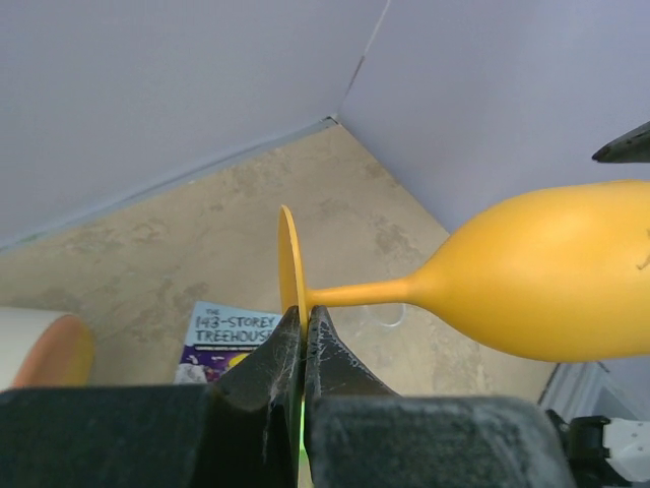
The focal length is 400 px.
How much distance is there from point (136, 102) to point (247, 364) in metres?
0.561

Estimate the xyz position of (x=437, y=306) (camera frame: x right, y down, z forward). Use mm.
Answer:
(45, 25, 165)

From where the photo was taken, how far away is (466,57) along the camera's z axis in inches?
28.52

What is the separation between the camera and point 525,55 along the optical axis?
65.9cm

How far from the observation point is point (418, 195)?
0.918 m

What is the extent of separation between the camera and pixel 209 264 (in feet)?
2.079

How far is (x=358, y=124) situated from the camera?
95.7cm

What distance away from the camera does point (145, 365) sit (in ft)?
1.716

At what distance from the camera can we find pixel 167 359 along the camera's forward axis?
53.6 cm

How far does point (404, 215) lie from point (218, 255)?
415 mm

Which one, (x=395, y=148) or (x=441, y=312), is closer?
(x=441, y=312)

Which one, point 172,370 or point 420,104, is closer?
point 172,370

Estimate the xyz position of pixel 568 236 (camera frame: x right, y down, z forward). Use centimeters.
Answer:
(9.2, -0.4, 15.2)

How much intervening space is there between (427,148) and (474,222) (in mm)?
732

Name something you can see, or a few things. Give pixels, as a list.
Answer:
- yellow wine glass (548,273)

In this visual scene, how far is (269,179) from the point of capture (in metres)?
0.776

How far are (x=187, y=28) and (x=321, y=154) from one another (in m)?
0.404

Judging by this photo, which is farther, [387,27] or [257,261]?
[387,27]
